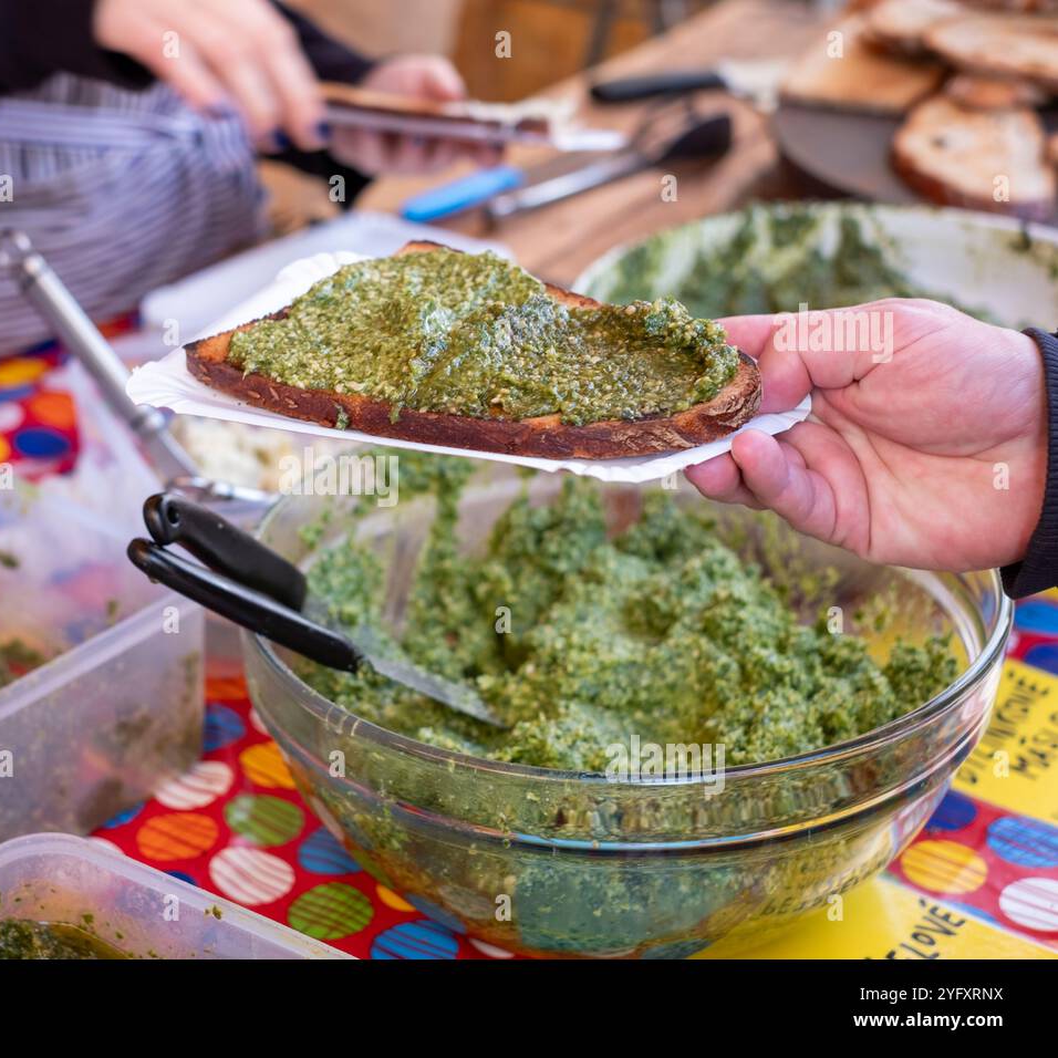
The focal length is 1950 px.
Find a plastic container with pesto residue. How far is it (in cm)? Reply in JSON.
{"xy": [89, 908], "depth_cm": 65.0}
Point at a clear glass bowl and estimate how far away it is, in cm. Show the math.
Position in the image: (630, 827)
Opposite edges: (296, 775), (963, 757)
Size in pixels = sqrt((963 - 296)^2 + (775 - 757)^2) = 667 px
Actual size ≈ 21.9 cm
Distance = focal length * actual size / size in pixels = 1950 * 21.9 / 667 = 64.0 cm
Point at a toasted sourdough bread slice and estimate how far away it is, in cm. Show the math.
Position in the image: (483, 432)
Opposite edges: (189, 372), (737, 427)
Size in pixels = sqrt((737 - 189)^2 + (427 - 372)^2) = 551 px
Actual size ≈ 17.7 cm
Distance = focal length * actual size / size in pixels = 1950 * 17.7 / 551 = 62.6 cm
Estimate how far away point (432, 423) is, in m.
0.631
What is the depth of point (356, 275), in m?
0.691
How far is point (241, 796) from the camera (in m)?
0.757
